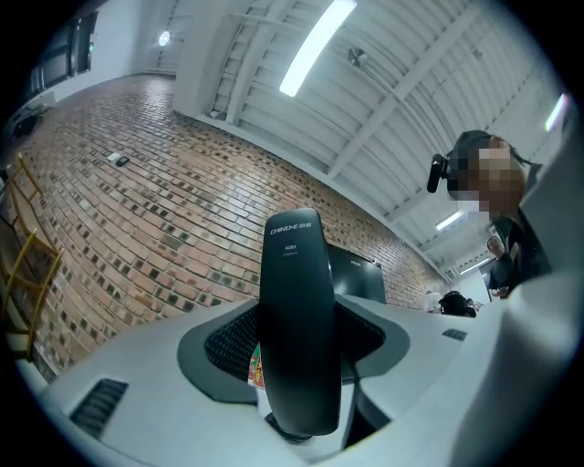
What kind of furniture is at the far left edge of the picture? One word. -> Chair
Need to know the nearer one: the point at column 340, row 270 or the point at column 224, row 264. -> the point at column 340, row 270
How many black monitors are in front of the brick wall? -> There is one black monitor in front of the brick wall.
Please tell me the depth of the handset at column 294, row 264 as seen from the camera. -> about 10.7 cm
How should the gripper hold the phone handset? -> Gently, across its narrow sides
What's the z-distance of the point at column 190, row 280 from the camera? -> about 53.5 cm
